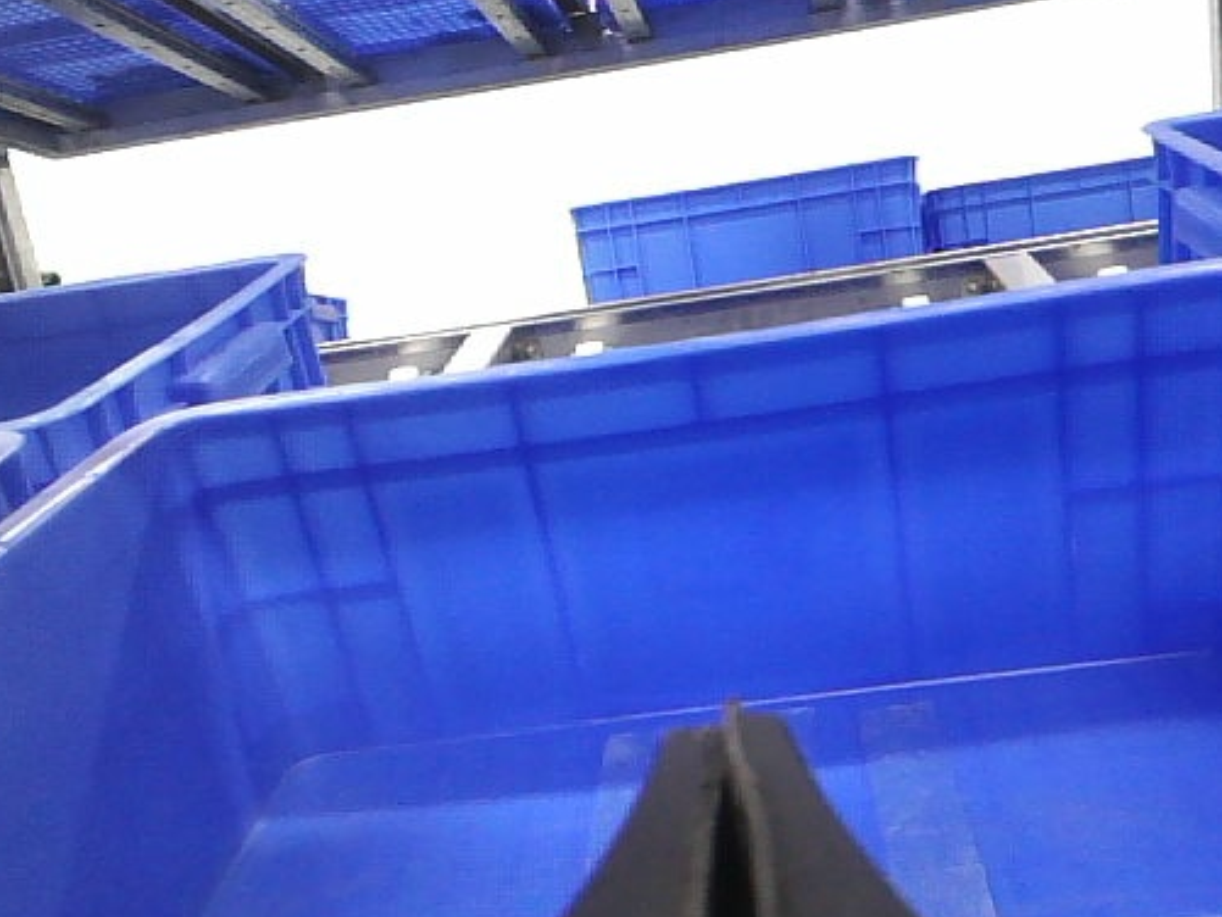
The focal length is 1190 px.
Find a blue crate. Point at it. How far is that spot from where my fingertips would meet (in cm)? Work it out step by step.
Where the fingertips would meet: pixel (725, 812), depth ≈ 11.7 cm
Blue crate: pixel (832, 218), depth ≈ 140.7 cm
Forward = object depth − fingertip depth = 140.7 − 11.7 = 129.0 cm
Right of the fingertips ≈ 13.4 cm
Down from the fingertips ≈ -34.9 cm
Total distance = √(forward² + right² + down²) = √(129.0² + 13.4² + (-34.9)²) = 134.3 cm
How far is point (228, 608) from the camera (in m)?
0.473
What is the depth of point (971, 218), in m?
1.677
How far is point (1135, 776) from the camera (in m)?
0.423
